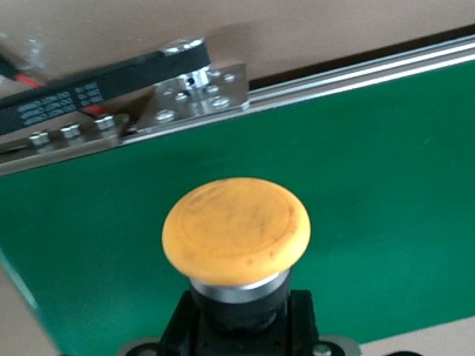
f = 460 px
What gripper opening do I need for the yellow-capped button @ x=239, y=230 in mm? Roughly is fine. Spell it out. Answer: thirty-eight millimetres
Distance, the dark green conveyor belt @ x=466, y=189 to the yellow-capped button @ x=239, y=230 in mm? Roughly is fine. Spell it out. Answer: one hundred thirty-seven millimetres
Need depth of the yellow-capped button @ x=239, y=230 from the camera. (in mm) Roughly is fine. Spell it out. Answer: one hundred seventeen millimetres
